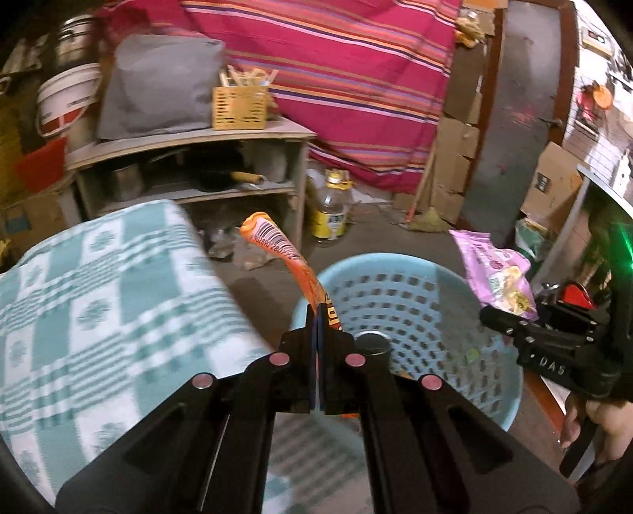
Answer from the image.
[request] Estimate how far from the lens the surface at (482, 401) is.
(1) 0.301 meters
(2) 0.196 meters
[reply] 2
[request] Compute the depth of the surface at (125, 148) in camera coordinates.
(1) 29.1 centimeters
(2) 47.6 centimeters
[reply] 2
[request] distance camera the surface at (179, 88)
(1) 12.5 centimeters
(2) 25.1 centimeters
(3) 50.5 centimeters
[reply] 3
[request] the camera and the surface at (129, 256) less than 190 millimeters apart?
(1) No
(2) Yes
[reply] 1
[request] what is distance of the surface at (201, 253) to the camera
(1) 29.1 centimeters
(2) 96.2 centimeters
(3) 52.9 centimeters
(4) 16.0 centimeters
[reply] 1
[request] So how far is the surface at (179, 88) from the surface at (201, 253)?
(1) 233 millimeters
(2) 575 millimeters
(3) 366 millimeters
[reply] 2
